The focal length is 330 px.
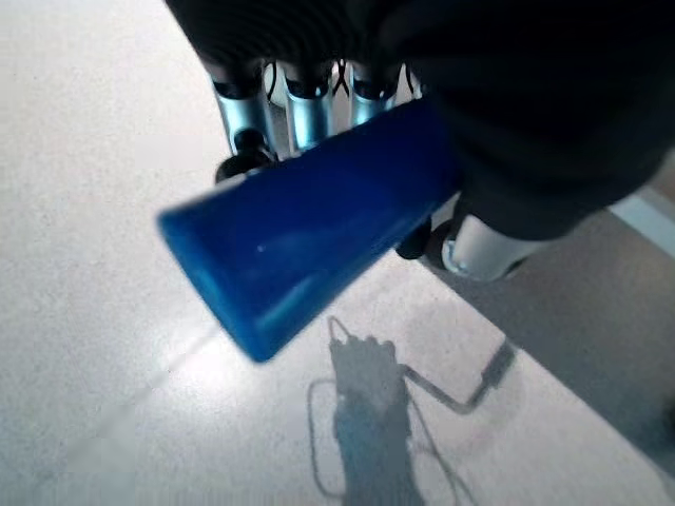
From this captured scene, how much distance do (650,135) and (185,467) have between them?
36.8 cm

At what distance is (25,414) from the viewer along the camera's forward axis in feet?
0.96

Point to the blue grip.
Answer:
[317, 216]

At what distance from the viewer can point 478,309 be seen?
1.167 feet

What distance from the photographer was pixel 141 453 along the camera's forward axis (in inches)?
11.69

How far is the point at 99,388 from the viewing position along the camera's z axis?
0.31m

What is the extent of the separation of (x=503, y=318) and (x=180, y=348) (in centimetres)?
33.5

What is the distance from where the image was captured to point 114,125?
408mm

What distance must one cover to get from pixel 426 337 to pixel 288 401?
0.15 metres

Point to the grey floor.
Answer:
(96,211)

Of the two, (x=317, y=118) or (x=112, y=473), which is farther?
(x=112, y=473)

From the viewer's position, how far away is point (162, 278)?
350 millimetres

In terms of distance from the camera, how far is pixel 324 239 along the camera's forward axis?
0.258 ft

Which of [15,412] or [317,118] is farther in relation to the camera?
[15,412]

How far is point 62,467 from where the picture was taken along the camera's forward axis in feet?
0.93

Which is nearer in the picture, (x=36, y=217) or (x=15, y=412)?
(x=15, y=412)

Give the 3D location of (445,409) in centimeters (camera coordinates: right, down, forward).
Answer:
(9.9, 13.7, 32.9)

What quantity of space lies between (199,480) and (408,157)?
333mm

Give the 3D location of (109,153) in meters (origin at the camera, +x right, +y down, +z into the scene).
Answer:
(-0.281, -0.141, 0.396)
